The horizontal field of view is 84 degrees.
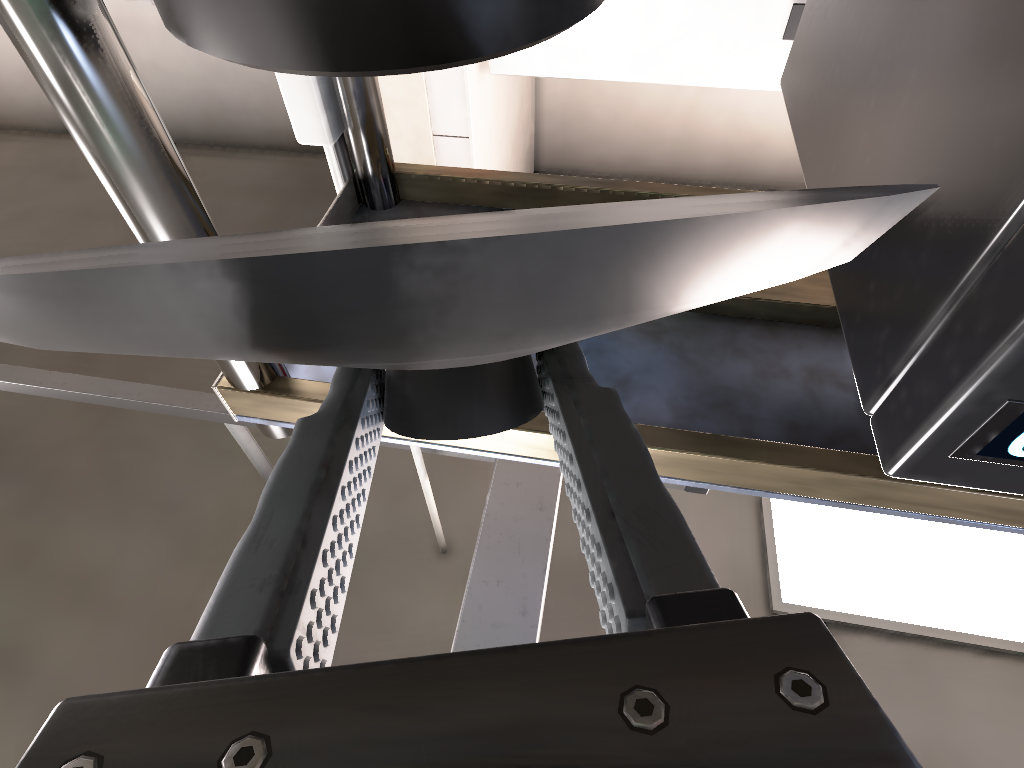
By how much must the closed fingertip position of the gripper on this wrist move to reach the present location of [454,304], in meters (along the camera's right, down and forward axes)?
(0.009, -0.002, -0.112)

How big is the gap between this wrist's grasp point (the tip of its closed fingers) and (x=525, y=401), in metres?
0.032

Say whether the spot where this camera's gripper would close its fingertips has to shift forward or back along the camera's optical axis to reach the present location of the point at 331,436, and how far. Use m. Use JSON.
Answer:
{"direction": "back", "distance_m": 0.048}

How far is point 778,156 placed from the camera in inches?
80.65

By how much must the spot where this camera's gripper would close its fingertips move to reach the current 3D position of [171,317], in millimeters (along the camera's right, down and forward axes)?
(-19, -1, -111)

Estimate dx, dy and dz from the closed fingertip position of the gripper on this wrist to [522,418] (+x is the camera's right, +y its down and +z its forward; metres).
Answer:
(0.017, 0.014, -0.025)

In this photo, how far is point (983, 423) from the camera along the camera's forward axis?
19.5cm

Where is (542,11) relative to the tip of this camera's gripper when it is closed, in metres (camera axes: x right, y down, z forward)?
(0.026, -0.129, 0.039)

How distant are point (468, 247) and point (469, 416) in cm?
8.9

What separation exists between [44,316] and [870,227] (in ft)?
0.319

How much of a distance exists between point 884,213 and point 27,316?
99 millimetres

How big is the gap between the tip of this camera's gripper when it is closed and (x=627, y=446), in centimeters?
7.1

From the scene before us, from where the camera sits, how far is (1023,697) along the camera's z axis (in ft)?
3.510

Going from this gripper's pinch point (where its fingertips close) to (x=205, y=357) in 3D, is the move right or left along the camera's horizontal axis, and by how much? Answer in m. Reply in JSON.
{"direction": "left", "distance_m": 0.026}

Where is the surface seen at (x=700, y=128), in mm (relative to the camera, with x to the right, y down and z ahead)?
(667, -904, 2022)

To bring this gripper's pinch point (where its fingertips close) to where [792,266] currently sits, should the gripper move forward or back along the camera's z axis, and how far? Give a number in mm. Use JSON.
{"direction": "back", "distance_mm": 97}

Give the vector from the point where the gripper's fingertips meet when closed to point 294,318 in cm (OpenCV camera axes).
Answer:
(-0.6, -0.1, -11.2)

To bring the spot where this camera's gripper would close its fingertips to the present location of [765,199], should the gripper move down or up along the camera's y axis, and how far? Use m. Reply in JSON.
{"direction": "up", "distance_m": 0.023}

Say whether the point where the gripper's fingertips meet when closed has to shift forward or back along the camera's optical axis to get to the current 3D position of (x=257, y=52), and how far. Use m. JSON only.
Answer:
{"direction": "forward", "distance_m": 0.032}

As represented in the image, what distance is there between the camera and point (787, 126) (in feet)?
6.446
